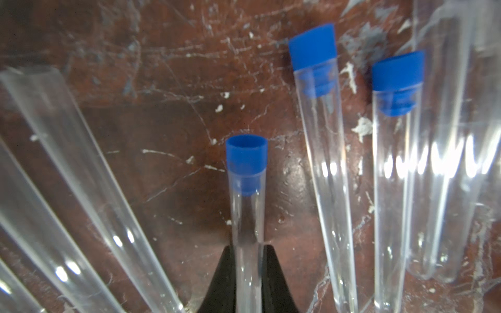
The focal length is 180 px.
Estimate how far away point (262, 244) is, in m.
0.103
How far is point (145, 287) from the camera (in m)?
0.114
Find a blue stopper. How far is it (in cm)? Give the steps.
Pixel: (399, 72)
Opposite edges: (397, 56), (400, 115)
Span in pixels = √((400 - 397)² + (115 - 56)²) = 59 px
True span ≈ 2.1 cm
Depth = focal length · true span / span in pixels = 180 · 2.1 / 59 = 6.4 cm
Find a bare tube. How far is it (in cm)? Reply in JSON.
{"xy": [73, 146], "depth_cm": 8.0}
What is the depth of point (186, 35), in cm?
6.7
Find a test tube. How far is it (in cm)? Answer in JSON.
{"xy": [312, 47], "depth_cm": 6.1}
